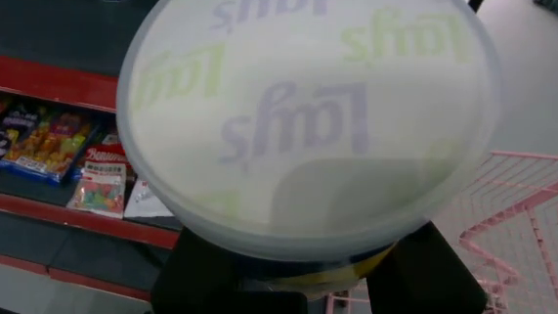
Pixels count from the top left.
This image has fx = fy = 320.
1. Which of these is closer to the viewer: the surface at (40,18) or the surface at (98,254)?
the surface at (40,18)
2. What's the depth of the surface at (74,242) in this frame, in centimeters?
102.3 cm
3. Which is closest to the camera between the surface at (78,125) and the surface at (17,257)?
the surface at (78,125)
4. Work out how far the surface at (96,258) is from the camera's viewpoint. (Unit: centimeters)
100.1 cm
5. For this image, is the surface at (519,9) less than 320 cm away from the camera? (yes/no)
yes
